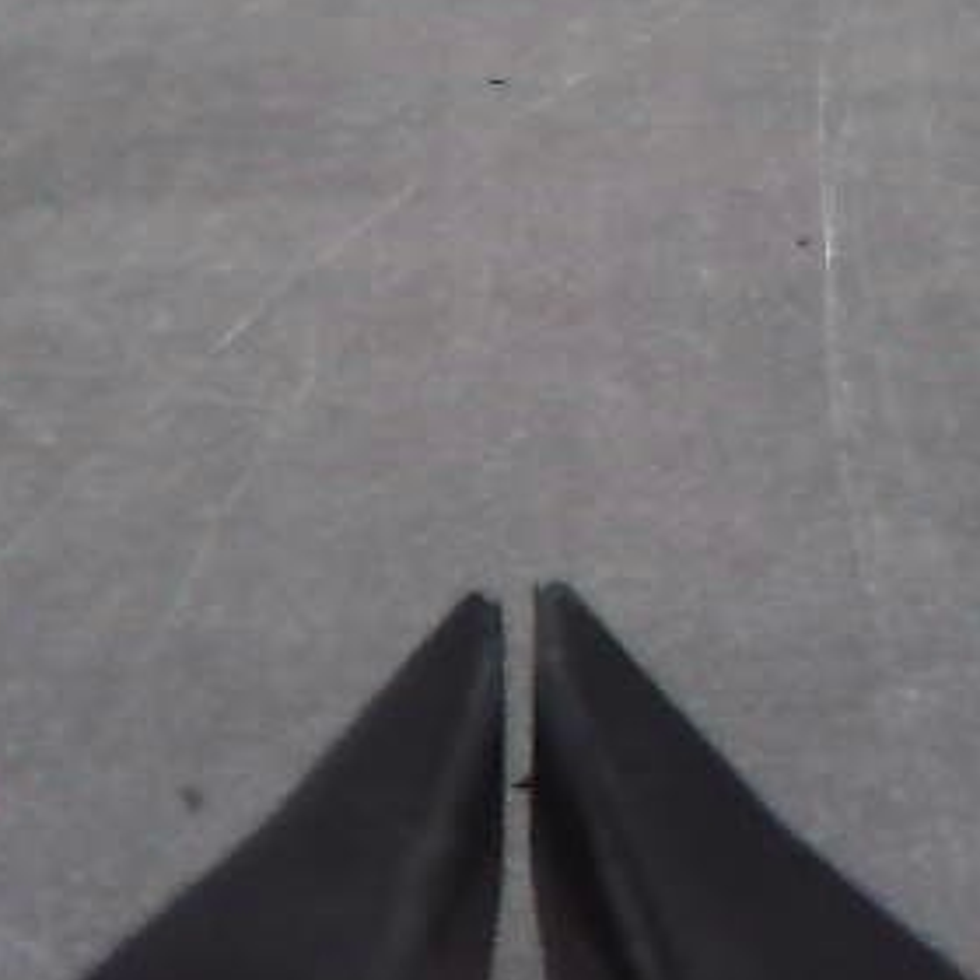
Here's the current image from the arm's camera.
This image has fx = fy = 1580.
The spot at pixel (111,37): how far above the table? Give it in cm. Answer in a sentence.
It's 0.0 cm up.
